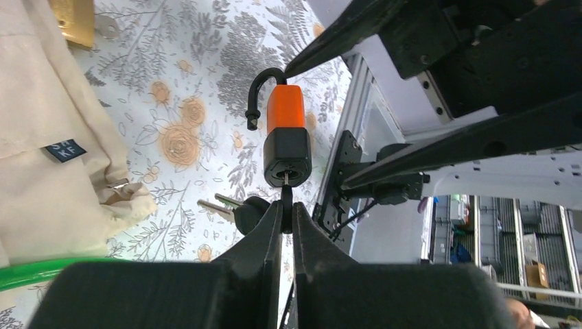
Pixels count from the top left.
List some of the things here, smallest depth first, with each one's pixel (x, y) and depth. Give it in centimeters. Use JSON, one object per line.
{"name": "green plastic tube", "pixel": [15, 276], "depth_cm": 17.4}
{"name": "beige cloth bag", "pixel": [50, 209], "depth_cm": 18.2}
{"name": "brass padlock", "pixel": [75, 18], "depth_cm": 22.8}
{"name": "cardboard box", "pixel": [536, 275], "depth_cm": 275.2}
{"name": "metal shelving rack", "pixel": [554, 236], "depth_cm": 291.3}

